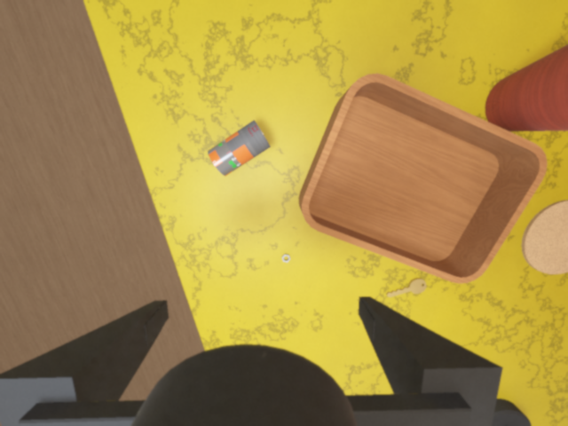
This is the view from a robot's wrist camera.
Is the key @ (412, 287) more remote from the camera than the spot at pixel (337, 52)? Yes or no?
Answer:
Yes.
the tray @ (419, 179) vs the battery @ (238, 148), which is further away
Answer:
The tray.
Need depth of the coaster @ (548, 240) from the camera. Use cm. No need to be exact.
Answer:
29 centimeters.
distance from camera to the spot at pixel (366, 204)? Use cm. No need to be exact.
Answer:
28 centimeters.
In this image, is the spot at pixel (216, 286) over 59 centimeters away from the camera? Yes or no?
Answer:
No.
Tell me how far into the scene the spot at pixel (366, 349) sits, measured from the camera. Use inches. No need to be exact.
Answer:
13 inches.
